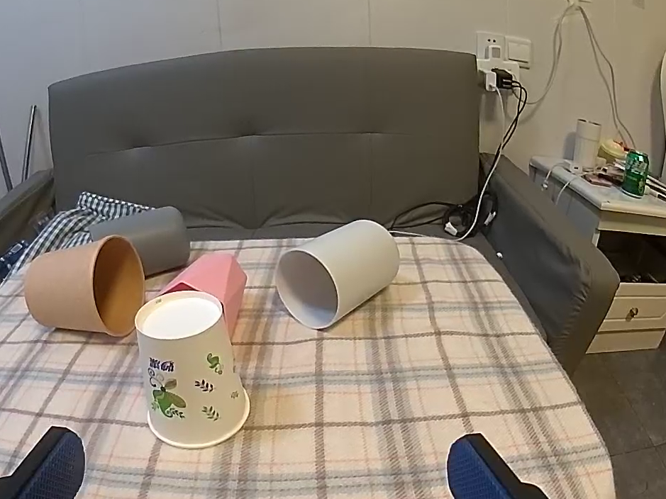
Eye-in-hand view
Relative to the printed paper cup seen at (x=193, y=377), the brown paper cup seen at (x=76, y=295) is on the left in the image.
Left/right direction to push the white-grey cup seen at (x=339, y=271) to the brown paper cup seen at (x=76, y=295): left.
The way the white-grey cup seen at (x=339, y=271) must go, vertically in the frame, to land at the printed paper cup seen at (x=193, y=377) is down.
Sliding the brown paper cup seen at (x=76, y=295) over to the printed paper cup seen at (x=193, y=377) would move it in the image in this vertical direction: down.
